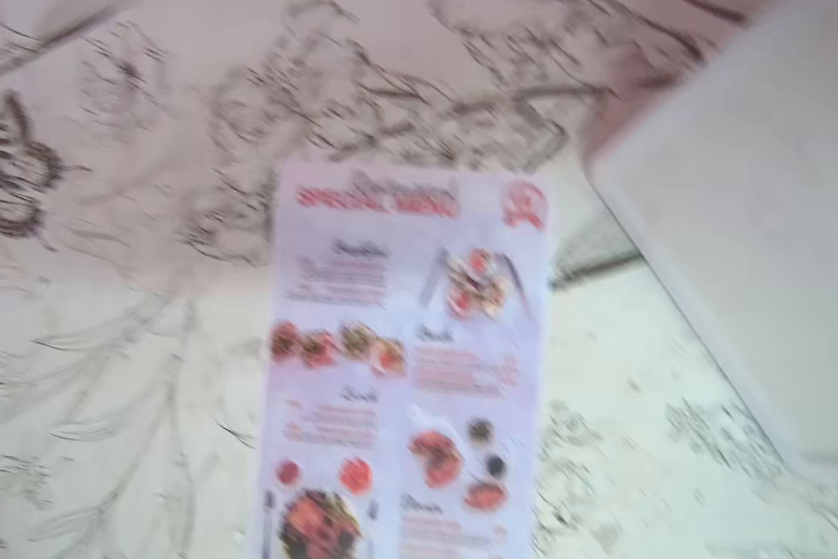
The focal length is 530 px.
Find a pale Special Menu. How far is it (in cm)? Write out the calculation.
Location: (398, 432)
Endpoints: (267, 383), (538, 406)
Apparent size = sqrt((538 - 267)^2 + (406 - 383)^2) = 272 px
Physical size: about 13.5 cm
Distance = focal length * physical size / apparent size = 530 * 13.5 / 272 = 26.3 cm
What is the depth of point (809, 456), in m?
0.233
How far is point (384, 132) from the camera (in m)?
0.274
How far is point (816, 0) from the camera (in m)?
0.160
